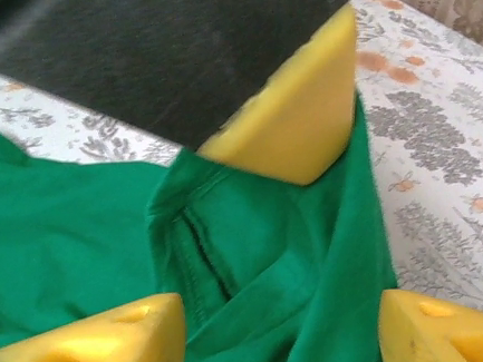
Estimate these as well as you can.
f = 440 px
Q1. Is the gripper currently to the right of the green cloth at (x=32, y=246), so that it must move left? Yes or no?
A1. yes

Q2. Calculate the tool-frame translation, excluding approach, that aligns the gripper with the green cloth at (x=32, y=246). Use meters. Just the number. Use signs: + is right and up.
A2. [-0.152, -0.098]

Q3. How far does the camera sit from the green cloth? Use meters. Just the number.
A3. 0.268

